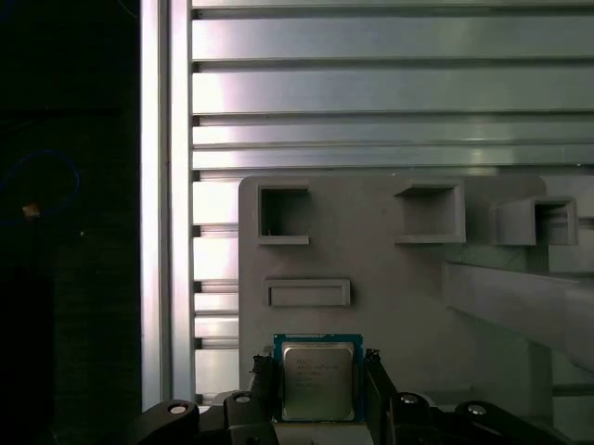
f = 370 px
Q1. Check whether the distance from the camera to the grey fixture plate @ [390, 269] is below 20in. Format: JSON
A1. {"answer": true}

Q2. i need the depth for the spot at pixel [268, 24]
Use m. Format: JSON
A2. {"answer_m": 0.267}

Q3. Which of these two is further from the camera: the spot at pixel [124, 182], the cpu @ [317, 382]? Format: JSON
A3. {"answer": "spot at pixel [124, 182]"}

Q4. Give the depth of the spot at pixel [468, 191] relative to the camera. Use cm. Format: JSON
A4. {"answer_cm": 25.8}

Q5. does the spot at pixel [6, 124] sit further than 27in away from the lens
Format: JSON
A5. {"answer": true}

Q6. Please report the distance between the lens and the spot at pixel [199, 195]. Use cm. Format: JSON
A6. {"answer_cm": 26.3}

